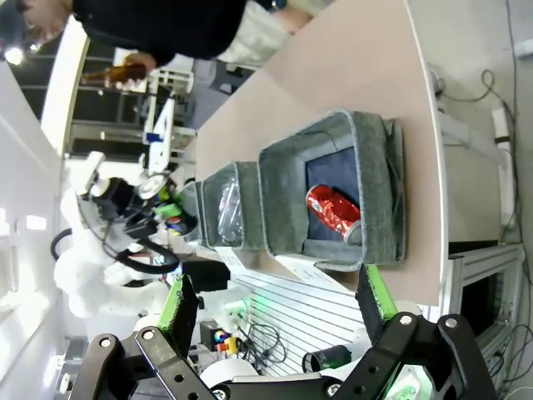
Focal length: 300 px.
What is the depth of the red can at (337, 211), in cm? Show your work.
Actual size ≈ 5.7 cm
Endpoints: (326, 225), (348, 200)
Size in the image = √((348 − 326)² + (225 − 200)²) = 33 px
Depth = focal length × actual size / size in the image = 300 × 5.7 / 33 = 51.8 cm
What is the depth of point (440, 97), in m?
1.10
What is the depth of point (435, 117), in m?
0.38
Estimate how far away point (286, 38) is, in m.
0.84
